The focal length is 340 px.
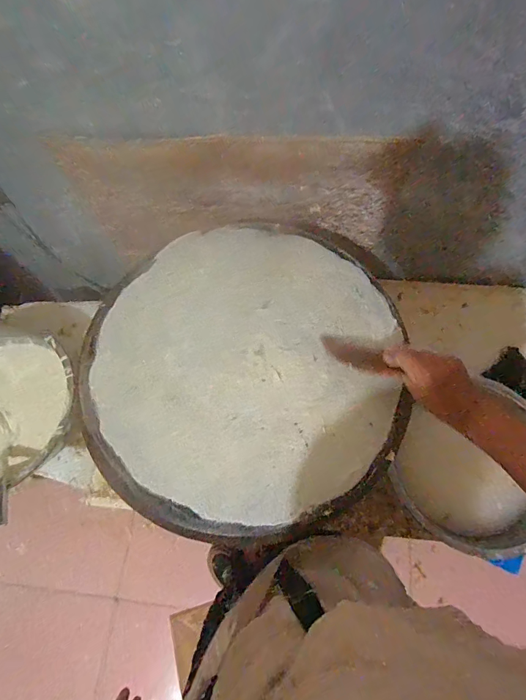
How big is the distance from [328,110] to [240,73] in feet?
0.49

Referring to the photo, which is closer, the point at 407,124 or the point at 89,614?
the point at 407,124

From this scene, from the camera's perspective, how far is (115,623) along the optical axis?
1235 millimetres

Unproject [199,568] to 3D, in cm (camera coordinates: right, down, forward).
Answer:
(-29.0, 100.4, 157.8)

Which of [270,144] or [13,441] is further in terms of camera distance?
[13,441]

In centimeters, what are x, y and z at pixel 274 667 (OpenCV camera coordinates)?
(1.1, 32.0, 34.6)

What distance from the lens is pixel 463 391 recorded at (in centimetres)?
45.0

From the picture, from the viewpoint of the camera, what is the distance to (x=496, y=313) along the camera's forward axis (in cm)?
90.6

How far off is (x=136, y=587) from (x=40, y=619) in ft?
1.10

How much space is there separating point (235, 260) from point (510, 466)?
51.3 centimetres

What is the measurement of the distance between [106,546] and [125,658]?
0.37m

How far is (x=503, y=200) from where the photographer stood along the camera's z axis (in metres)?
0.69

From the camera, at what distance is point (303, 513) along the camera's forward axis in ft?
1.59

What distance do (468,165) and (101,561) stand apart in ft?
5.44

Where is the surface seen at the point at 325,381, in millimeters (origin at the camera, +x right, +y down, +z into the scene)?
(99, 50, 546)

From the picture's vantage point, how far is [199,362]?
55.4 centimetres

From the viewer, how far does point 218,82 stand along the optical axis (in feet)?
1.83

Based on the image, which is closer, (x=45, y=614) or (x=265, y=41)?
(x=265, y=41)

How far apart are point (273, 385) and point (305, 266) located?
23.3 cm

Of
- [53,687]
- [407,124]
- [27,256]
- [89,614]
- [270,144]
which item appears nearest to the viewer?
[407,124]

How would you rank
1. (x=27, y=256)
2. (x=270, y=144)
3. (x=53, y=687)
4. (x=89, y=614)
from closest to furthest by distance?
(x=270, y=144), (x=27, y=256), (x=53, y=687), (x=89, y=614)

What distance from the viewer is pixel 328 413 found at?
20.70 inches

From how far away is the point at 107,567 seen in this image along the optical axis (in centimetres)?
131.9
